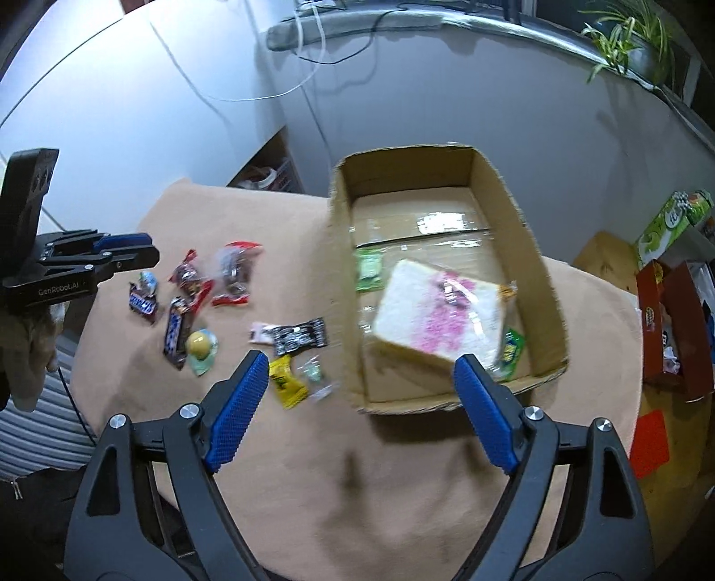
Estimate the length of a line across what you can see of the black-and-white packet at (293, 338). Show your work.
True size ≈ 5.1 cm
Endpoints: (273, 343), (325, 331)
Apparent size = √((325 - 273)² + (343 - 331)²) = 53 px
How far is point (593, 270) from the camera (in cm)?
53.1
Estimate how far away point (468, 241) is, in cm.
27.3
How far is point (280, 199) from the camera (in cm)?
34.8
